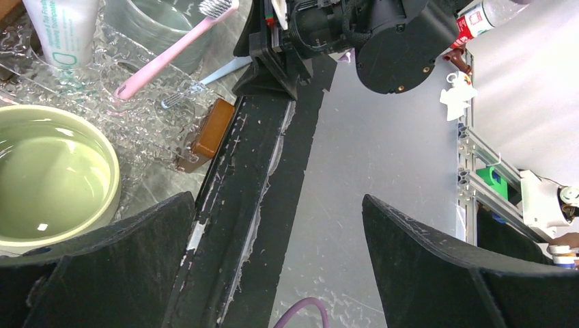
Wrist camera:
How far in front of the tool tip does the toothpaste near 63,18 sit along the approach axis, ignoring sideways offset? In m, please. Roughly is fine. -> 0.11 m
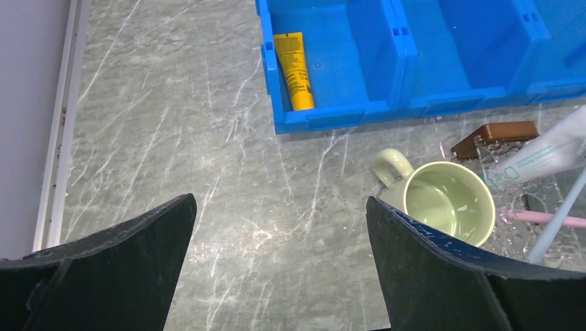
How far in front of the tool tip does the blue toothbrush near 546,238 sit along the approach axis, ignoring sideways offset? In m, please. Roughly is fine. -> 0.05 m
